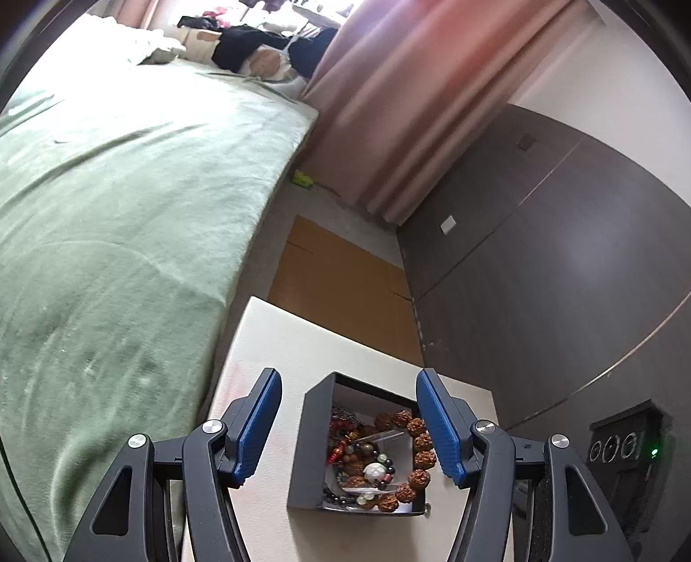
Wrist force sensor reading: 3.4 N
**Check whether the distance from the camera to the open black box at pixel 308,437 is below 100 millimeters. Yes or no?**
no

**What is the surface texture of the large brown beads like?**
Rough and bumpy

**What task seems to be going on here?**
The gripper seems to be reaching for the beads in the open box.

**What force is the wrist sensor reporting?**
3.4 N

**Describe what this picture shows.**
A two-fingered gripper points toward a white surface holding an open box of beaded jewelry, with a bed, a curtain and dark wall panels around it.

